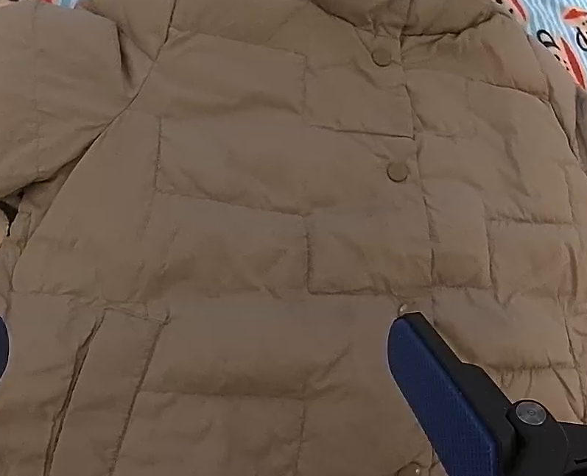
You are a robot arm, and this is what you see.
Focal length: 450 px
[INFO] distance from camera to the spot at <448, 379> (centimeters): 9.0
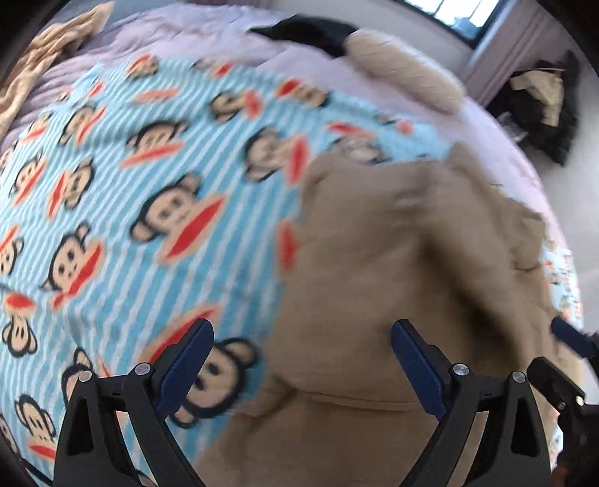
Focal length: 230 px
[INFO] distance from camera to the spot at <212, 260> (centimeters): 16.2
